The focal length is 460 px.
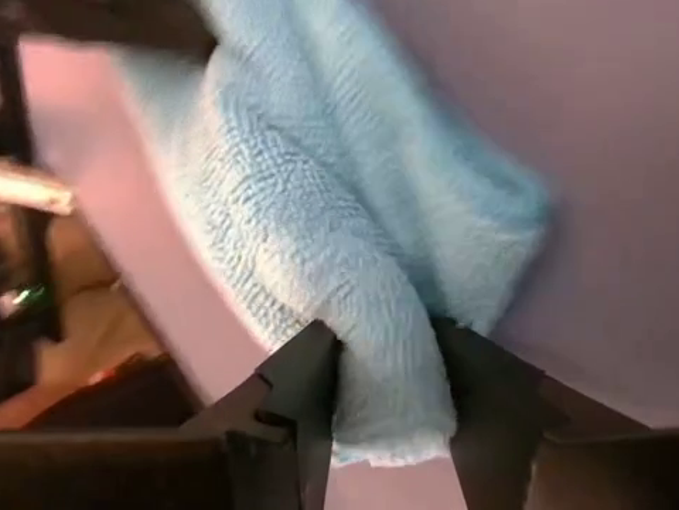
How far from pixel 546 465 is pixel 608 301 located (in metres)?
0.043

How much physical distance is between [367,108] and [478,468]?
8.1 centimetres

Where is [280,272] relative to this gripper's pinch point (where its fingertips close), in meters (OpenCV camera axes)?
(-0.024, -0.015, 0.000)

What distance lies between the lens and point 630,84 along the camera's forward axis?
0.082m

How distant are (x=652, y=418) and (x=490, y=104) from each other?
0.235ft

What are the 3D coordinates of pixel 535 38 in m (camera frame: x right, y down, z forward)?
(0.040, -0.044, 0.093)

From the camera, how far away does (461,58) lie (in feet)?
0.345

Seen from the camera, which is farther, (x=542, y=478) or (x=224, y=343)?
(x=224, y=343)

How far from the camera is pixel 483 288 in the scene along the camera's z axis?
101 mm

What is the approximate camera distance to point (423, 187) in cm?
10.5

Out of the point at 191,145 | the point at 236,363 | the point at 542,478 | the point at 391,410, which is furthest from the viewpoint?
the point at 236,363

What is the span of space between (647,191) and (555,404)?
0.147 ft

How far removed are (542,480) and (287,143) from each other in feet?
0.296

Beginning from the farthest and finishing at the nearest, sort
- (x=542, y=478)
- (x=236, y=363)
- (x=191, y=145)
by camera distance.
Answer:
(x=236, y=363)
(x=191, y=145)
(x=542, y=478)

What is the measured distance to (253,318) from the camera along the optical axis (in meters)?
0.120

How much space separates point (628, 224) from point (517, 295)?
0.090 feet

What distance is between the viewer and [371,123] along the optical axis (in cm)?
11.1

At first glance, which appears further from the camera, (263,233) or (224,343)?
(224,343)

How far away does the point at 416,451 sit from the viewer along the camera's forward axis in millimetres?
94

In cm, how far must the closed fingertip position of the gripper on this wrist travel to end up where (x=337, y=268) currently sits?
2.0

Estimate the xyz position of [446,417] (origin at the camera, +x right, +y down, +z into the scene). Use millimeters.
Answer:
(22, 33, 93)

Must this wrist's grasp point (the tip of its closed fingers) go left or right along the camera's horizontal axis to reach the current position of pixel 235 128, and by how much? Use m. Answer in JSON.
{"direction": "left", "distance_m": 0.037}

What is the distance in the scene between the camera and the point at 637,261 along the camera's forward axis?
0.085 m

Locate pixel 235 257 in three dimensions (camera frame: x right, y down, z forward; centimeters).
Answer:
(-2.8, 0.1, 12.2)

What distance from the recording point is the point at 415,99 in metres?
0.106

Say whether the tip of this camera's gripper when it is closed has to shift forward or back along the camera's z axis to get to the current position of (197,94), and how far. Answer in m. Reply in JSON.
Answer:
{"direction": "forward", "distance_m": 0.028}

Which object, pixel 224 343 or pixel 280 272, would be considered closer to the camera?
pixel 280 272
